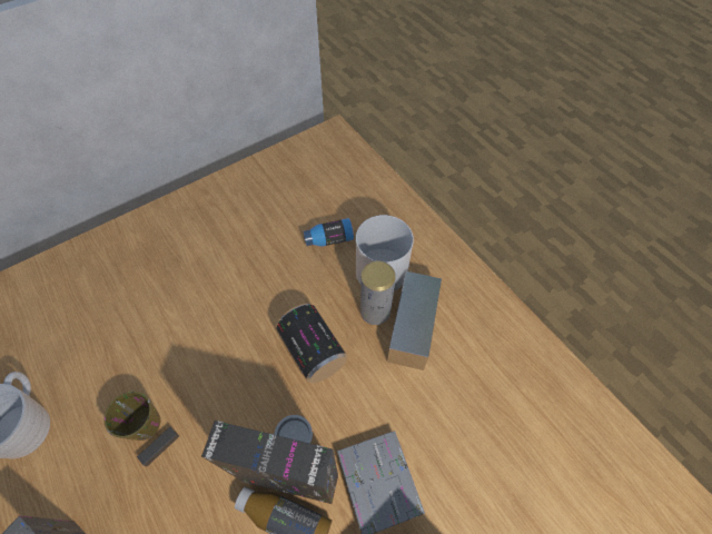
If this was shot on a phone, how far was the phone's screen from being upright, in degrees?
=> 59°
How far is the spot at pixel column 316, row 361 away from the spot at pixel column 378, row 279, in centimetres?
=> 15 centimeters
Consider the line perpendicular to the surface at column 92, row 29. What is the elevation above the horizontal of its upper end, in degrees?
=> 0°
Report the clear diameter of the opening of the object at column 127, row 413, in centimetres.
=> 6 centimeters
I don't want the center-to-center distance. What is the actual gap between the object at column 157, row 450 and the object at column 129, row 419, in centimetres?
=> 1 centimeter
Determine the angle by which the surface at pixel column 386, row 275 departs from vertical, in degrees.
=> 88°
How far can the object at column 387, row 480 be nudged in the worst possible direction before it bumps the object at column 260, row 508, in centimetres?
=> 3 centimeters
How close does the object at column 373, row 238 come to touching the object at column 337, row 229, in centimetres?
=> 3 centimeters
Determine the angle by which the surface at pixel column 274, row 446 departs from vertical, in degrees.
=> 90°
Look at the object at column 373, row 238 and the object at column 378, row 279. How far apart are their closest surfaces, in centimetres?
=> 1 centimeter
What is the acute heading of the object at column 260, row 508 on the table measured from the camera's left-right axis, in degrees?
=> 22°
